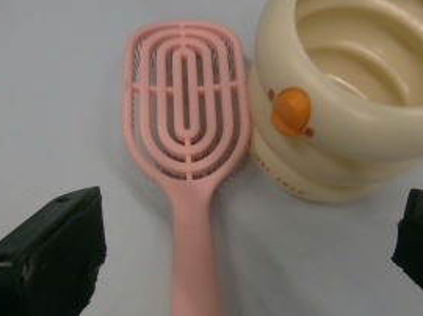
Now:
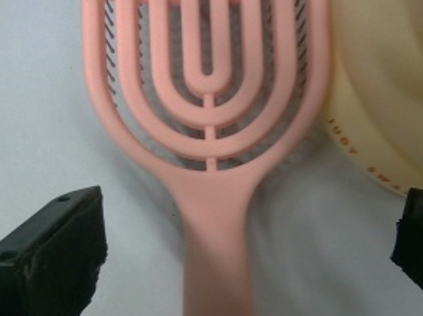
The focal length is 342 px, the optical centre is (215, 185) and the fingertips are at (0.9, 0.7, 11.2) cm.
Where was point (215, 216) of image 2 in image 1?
[191, 206]
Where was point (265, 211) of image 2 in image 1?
[222, 215]
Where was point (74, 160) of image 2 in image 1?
[104, 183]
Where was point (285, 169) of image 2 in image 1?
[234, 187]
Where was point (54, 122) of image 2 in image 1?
[92, 160]
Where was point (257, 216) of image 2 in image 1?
[218, 217]
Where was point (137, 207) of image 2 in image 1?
[142, 211]
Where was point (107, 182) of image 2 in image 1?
[123, 195]
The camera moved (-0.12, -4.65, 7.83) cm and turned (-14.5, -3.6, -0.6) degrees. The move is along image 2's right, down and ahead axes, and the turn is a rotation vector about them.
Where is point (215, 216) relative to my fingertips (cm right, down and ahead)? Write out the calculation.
In image 1: (191, 206)
Lens distortion: small
Corrected for the turn = (191, 206) rotated by (14.5, 3.6, 0.6) degrees = (213, 118)
Shift in y = 118 - 216 = -98 px
Pixels from centre = 118 - 185 = -67 px
Depth = (focal length · move down - pixels from centre · move ahead) / shift = (342 · (-4.65) - (-67) · 7.83) / (-98) = (-1590.3 - (-524.61)) / (-98) = -1065.69 / (-98) = 10.9 cm
Right of the camera = (x - centre x) · depth / focal length = (215 - 215) · 10.9 / 342 = 0.0 cm
Down from the camera = (y - centre y) · depth / focal length = (216 - 185) · 10.9 / 342 = 1.0 cm
From the fingertips = (right, down, depth) - fingertips = (0.0, 1.0, 10.9) - (0.9, 0.7, 11.2) = (-0.9, 0.3, -0.3) cm
Between the fingers? yes
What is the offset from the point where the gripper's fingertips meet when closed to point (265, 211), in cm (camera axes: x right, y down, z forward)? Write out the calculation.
In image 1: (222, 215)
Lens distortion: small
Corrected for the turn = (222, 215) rotated by (14.5, 3.6, 0.6) degrees = (244, 128)
Shift in y = 128 - 211 = -83 px
Pixels from centre = 128 - 185 = -57 px
Depth = (focal length · move down - pixels from centre · move ahead) / shift = (342 · (-4.65) - (-57) · 7.83) / (-83) = (-1590.3 - (-446.31)) / (-83) = -1143.99 / (-83) = 13.8 cm
Right of the camera = (x - centre x) · depth / focal length = (265 - 215) · 13.8 / 342 = 2.0 cm
Down from the camera = (y - centre y) · depth / focal length = (211 - 185) · 13.8 / 342 = 1.0 cm
From the fingertips = (right, down, depth) - fingertips = (2.0, 1.0, 13.8) - (0.9, 0.7, 11.2) = (1.1, 0.3, 2.6) cm
Between the fingers? no
